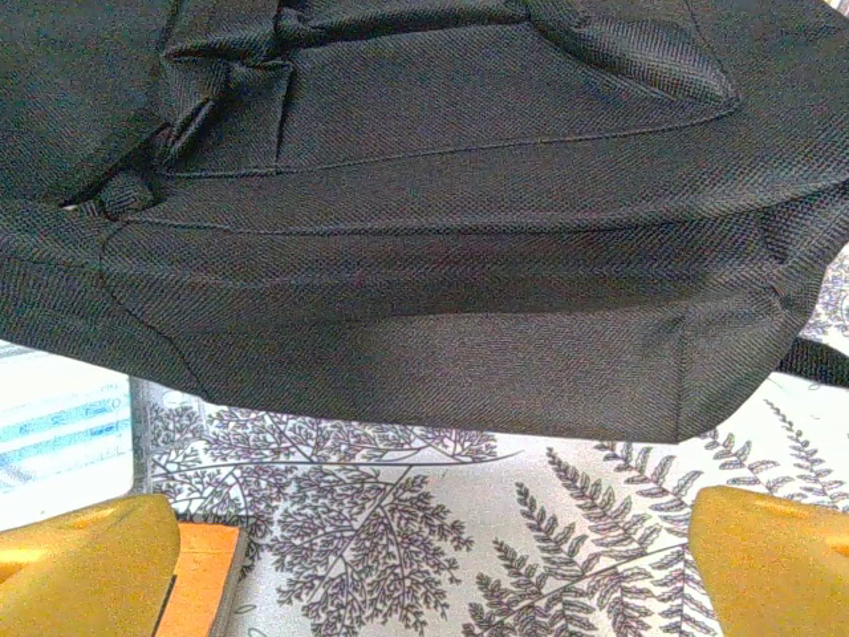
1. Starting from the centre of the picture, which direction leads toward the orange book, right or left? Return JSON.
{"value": "left"}
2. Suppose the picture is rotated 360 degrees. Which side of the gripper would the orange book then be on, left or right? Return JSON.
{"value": "left"}
